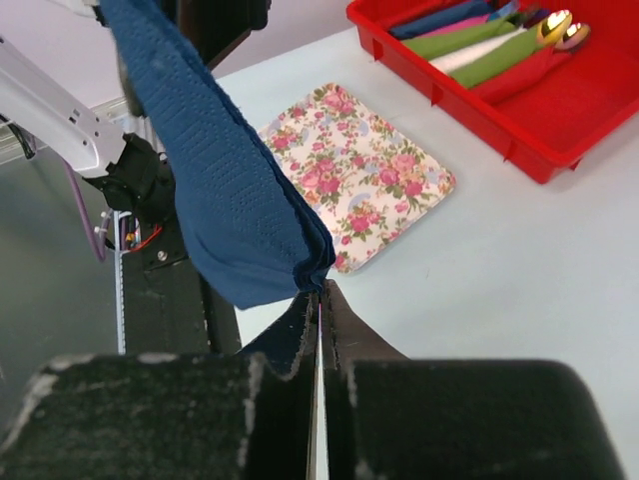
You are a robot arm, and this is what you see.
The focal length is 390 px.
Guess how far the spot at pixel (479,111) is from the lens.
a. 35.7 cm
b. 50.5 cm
b
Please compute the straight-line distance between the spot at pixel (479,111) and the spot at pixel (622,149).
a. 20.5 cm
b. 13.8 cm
a
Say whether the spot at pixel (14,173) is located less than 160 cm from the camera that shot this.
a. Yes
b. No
a
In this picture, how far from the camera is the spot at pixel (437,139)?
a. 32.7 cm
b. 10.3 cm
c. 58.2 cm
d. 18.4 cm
c
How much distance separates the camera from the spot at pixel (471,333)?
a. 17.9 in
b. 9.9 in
a
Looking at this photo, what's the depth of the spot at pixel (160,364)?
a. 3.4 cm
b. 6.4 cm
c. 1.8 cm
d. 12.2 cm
a
